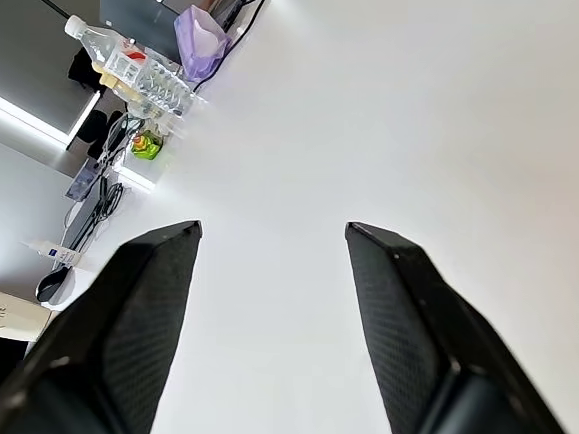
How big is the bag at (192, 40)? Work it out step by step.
Physical size ~ 11.9 cm
Opposite edges: (174, 21), (216, 65)
Size in the image = sqrt((216 - 174)**2 + (65 - 21)**2) = 61 px
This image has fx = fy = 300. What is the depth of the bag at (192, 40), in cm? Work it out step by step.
Depth = focal length * physical size / size in the image = 300 * 11.9 / 61 = 58.5 cm
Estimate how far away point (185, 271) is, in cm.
8.9
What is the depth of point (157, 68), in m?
0.554
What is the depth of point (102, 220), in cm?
70.7
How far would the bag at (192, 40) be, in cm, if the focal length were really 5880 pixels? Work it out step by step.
Depth = focal length * physical size / size in the image = 5880 * 11.9 / 61 = 1147.1 cm
